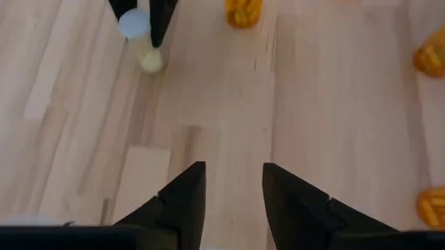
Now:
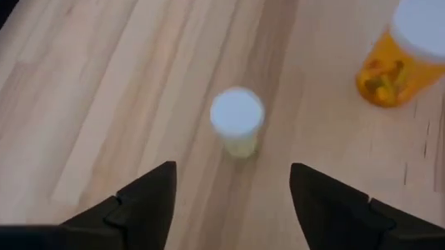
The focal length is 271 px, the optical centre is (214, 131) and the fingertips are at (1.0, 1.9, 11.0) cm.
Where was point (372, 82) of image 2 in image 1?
[233, 12]
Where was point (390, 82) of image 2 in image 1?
[243, 10]
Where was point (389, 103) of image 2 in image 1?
[244, 24]
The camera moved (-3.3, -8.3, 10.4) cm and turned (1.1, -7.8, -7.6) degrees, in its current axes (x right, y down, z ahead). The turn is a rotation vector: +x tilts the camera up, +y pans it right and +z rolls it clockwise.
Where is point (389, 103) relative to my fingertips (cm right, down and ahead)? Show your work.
In image 1: (244, 24)
Lens distortion: small
Without the rotation = (244, 24) rotated by (-1.1, 7.8, 7.6) degrees = (296, 35)
Disparity in x = 296 - 389 = -93 px
Pixels from centre = 296 - 214 = 82 px
Depth = (focal length * move right - pixels from centre * move ahead) / disparity = (271 * (-3.3) - 82 * 10.4) / (-93) = (-894.3 - 852.8) / (-93) = -1747.1 / (-93) = 18.8 cm
Right of the camera ≈ 12.3 cm
Down from the camera ≈ -1.9 cm
From the fingertips = (right, down, depth) - fingertips = (12.3, -1.9, 18.8) - (1.0, 1.9, 11.0) = (11.3, -3.8, 7.8) cm
Would the fingertips close on that exact spot? no
